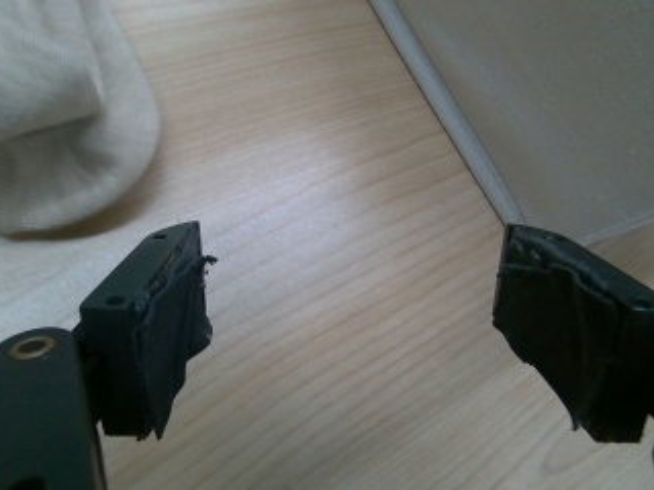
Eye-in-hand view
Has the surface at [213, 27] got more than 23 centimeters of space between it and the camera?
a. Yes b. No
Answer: b
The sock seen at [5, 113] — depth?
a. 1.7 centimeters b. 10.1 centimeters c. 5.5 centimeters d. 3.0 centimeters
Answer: b
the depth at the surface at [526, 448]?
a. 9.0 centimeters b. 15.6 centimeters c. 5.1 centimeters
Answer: b
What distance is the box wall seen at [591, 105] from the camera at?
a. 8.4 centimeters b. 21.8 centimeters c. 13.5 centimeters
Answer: c
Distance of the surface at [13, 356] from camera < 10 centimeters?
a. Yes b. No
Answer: a
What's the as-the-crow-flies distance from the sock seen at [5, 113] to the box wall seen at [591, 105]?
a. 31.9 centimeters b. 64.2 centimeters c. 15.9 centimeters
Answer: c
